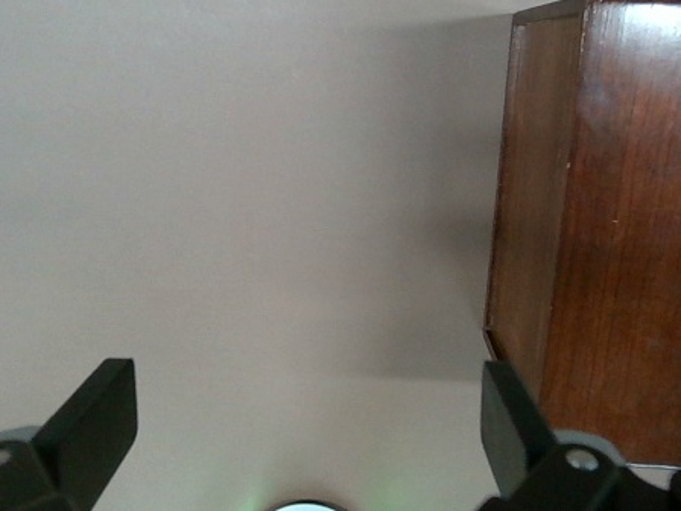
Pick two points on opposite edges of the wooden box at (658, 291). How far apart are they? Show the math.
True size ≈ 33.7 cm
Opposite edges: (652, 461), (669, 0)
Size in the image = sqrt((669 - 652)^2 + (461 - 0)^2) = 461 px
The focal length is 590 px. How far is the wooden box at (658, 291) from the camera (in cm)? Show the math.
Distance = focal length * true size / size in the image = 590 * 33.7 / 461 = 43.1 cm
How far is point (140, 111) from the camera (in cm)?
62.8
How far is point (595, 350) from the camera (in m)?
0.43
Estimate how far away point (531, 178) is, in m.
0.49
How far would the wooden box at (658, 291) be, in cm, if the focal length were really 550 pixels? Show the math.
Distance = focal length * true size / size in the image = 550 * 33.7 / 461 = 40.2 cm
